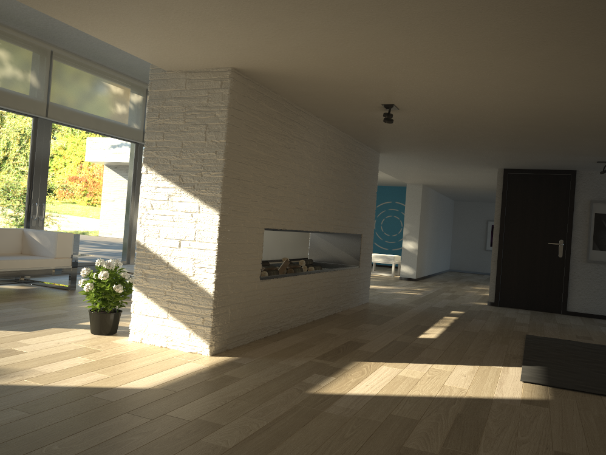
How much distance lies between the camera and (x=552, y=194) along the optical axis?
24.3ft

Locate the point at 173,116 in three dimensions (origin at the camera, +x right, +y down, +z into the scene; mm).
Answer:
(-913, -787, 3802)

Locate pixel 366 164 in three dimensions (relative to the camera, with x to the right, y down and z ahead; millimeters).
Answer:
(772, -761, 6544)

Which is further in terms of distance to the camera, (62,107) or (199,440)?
(62,107)

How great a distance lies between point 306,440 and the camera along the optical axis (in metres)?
2.33

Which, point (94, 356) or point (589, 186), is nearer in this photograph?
point (94, 356)

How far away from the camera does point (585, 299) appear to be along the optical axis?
7.17 meters

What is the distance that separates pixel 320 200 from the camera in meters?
5.27

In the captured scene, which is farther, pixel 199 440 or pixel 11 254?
pixel 11 254

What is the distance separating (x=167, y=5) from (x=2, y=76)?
4.84 meters

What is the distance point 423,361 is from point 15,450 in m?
2.76

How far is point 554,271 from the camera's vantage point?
7357 millimetres

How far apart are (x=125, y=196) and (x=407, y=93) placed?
231 inches

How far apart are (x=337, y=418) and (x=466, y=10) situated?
2007 millimetres

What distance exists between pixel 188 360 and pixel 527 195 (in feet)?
18.8

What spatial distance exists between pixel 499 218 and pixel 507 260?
1.95 ft

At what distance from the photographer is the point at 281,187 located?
445 centimetres

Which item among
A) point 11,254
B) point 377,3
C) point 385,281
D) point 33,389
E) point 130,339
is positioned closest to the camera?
point 377,3

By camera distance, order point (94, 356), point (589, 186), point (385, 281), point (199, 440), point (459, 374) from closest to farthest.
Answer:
point (199, 440) < point (94, 356) < point (459, 374) < point (589, 186) < point (385, 281)

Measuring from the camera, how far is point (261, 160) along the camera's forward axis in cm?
411

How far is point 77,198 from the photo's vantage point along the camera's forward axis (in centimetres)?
769

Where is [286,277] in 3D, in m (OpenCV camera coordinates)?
(-0.14, 0.43, 4.67)

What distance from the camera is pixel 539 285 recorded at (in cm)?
743
